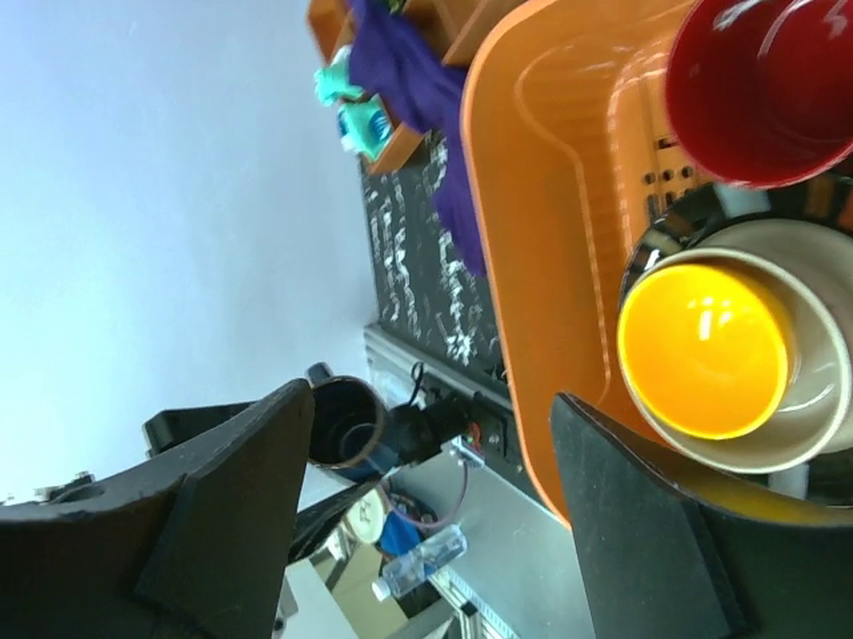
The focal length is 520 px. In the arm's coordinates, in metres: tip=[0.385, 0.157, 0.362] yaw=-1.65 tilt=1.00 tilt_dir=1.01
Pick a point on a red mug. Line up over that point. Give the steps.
Red mug: at (760, 73)
Spot straight below the gripper: (826, 226)
Offset right in the picture ≈ -0.056 m
Offset up in the picture ≈ 0.079 m
Picture right, in the arm's axes = (cos(yaw), sin(yaw)) = (cos(-1.65), sin(-1.65)) = (-0.079, -0.997)
Picture up, in the arm's axes = (-sin(yaw), cos(yaw)) = (0.997, -0.079)
Move = offset right × picture right + offset up × picture up = -0.056 × (-0.079, -0.997) + 0.079 × (0.997, -0.079) = (0.083, 0.050) m
New position = tip + move = (0.385, 0.157) + (0.083, 0.050) = (0.468, 0.207) m
Length of the move = √(0.083² + 0.050²) = 0.097 m
Lined up to begin with (within 0.02 m)? 0.097 ≥ 0.02, so no
